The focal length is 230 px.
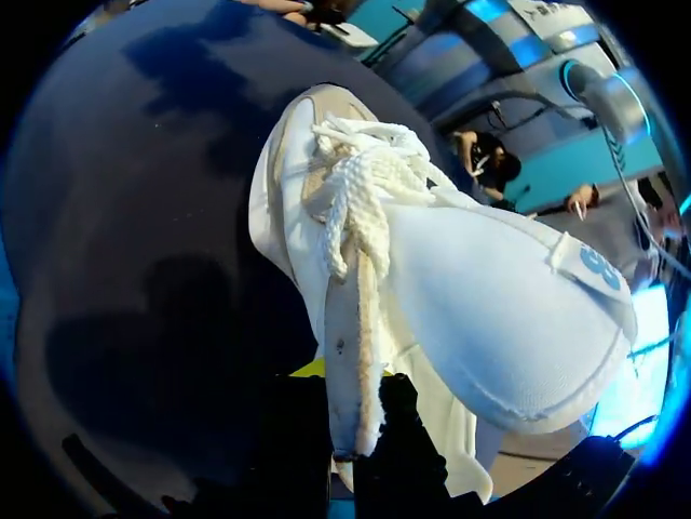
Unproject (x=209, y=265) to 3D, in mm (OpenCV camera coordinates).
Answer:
(-107, 0, 162)

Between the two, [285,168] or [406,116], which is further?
[406,116]

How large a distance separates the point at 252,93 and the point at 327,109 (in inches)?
7.14

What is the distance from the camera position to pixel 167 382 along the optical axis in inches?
4.86

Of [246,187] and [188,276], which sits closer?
[188,276]

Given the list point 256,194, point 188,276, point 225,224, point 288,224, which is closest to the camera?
point 288,224

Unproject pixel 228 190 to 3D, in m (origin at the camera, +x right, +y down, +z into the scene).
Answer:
(-0.103, -0.066, 0.179)

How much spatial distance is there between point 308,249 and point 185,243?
0.12m

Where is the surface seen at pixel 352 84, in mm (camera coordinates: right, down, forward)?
(16, -302, 296)

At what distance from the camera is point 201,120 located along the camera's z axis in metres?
0.17

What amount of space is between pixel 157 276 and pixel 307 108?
0.535 feet

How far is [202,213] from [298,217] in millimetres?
118

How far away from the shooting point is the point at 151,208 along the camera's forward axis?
0.457 feet

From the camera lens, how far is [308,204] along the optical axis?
0.10 metres

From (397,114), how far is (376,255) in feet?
1.25

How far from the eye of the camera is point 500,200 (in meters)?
1.76

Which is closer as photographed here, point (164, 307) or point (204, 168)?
point (164, 307)

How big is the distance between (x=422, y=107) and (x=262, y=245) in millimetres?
755

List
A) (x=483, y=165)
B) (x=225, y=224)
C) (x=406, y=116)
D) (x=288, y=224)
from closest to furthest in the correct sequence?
(x=288, y=224)
(x=225, y=224)
(x=406, y=116)
(x=483, y=165)

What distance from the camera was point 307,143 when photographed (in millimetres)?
104

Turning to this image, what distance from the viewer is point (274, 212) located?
12.1cm

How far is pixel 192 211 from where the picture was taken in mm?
160

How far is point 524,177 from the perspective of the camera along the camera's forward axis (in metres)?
1.65
